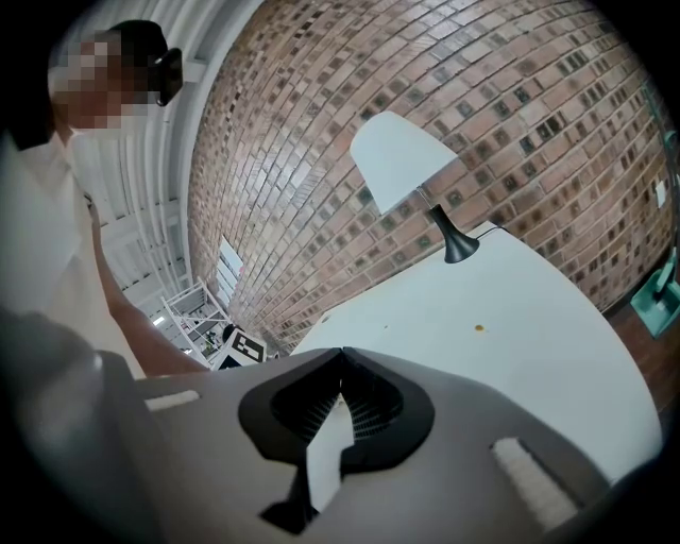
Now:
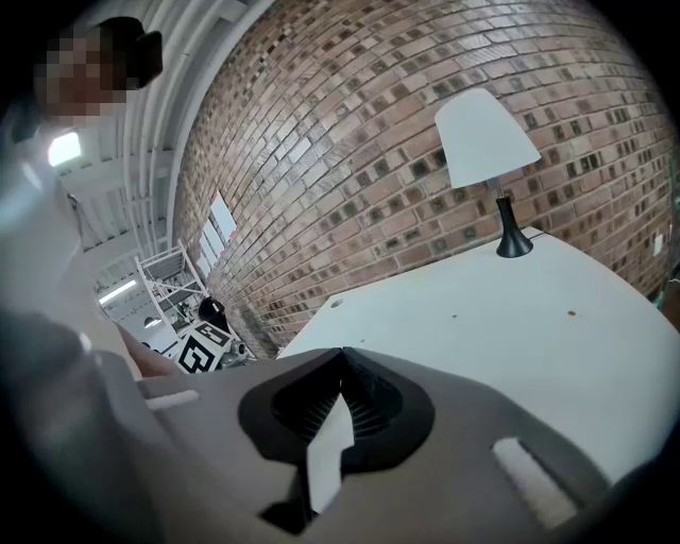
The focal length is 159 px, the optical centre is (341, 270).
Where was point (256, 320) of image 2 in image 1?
[274, 339]
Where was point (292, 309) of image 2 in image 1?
[300, 327]
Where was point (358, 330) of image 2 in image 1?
[330, 341]
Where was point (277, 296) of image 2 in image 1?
[286, 317]
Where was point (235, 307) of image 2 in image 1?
[255, 330]
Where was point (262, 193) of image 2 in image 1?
[256, 235]
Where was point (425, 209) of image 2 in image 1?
[378, 230]
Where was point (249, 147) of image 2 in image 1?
[237, 198]
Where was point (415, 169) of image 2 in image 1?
[361, 197]
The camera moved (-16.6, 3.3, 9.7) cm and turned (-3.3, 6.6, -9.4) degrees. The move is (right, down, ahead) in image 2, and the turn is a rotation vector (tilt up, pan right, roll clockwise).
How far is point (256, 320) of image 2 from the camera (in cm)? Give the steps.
Match in image 1: (274, 339)
Lens distortion: too large to triangulate
Depth by eye ~ 129.9 cm
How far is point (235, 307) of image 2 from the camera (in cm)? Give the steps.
Match in image 1: (255, 330)
Lens distortion: too large to triangulate
Depth by eye ~ 143.2 cm
